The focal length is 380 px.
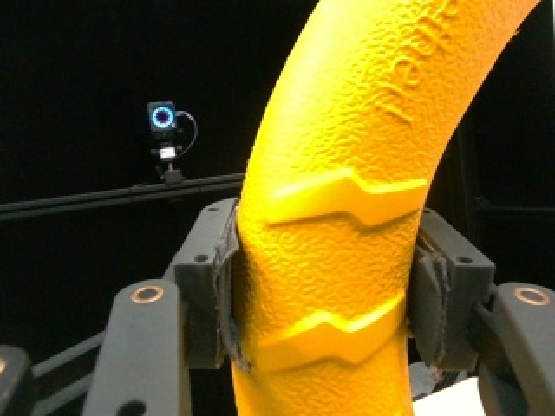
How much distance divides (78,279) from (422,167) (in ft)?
3.776

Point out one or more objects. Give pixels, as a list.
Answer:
- glowing blue ring (160, 117)

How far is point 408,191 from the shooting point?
7.4 cm

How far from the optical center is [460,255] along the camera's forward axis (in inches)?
3.01

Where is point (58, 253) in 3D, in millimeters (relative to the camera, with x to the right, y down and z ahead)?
(-593, 124, 1021)

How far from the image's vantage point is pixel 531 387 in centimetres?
5.4

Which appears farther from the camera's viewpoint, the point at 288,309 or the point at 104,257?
the point at 104,257

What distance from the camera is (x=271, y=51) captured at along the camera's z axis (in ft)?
3.927

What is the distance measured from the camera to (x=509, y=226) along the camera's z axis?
4.220 ft

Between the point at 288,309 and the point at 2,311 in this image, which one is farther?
the point at 2,311

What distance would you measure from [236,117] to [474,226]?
92.2 centimetres

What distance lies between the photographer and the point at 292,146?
73 millimetres

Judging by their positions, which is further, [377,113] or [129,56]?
[129,56]

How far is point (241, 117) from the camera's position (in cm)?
117.9

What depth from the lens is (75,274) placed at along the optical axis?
104.2cm

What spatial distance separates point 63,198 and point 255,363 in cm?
106.3

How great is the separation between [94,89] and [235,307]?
1.114 metres

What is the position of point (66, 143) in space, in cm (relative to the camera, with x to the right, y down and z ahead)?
(-56.5, -17.5, 101.3)
